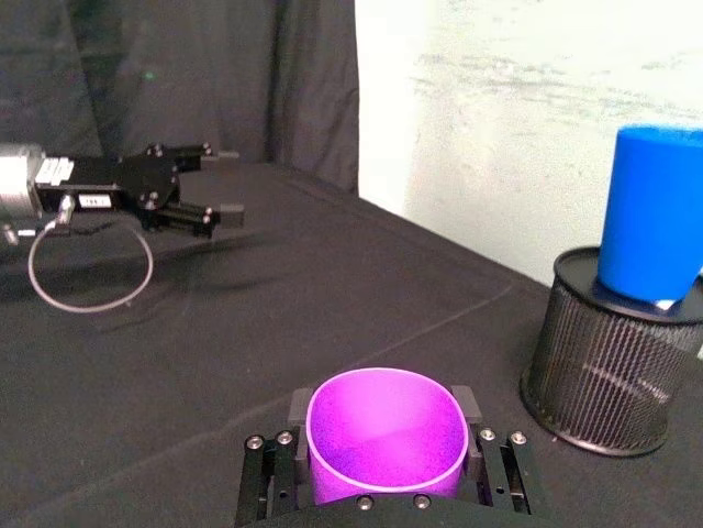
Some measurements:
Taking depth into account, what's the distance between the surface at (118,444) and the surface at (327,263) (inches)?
10.7 inches.
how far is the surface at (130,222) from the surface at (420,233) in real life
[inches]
14.9 inches.
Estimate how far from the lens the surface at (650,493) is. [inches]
9.1 inches.
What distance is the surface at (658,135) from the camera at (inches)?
8.1 inches.
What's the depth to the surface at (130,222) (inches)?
22.2 inches.
